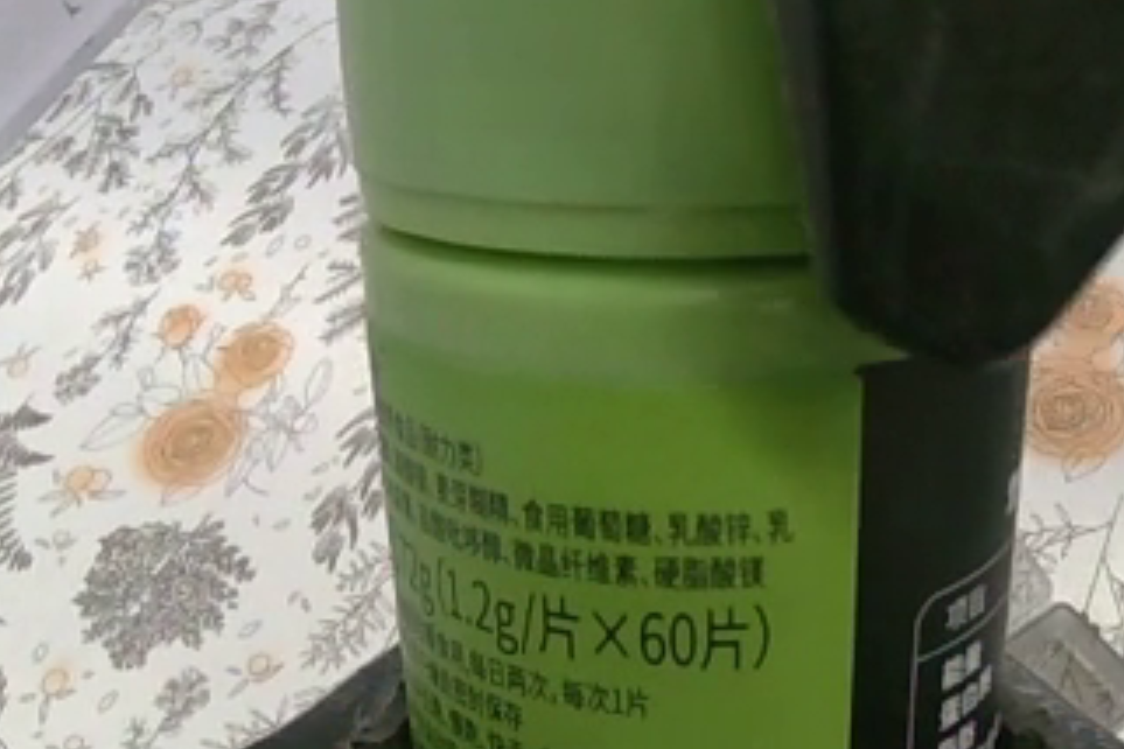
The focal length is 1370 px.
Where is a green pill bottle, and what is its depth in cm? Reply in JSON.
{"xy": [705, 526], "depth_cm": 8.6}
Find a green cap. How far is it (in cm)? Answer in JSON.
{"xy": [558, 85], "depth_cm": 7.7}
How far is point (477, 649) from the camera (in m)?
0.095
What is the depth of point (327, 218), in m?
0.551
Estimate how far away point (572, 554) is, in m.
0.088
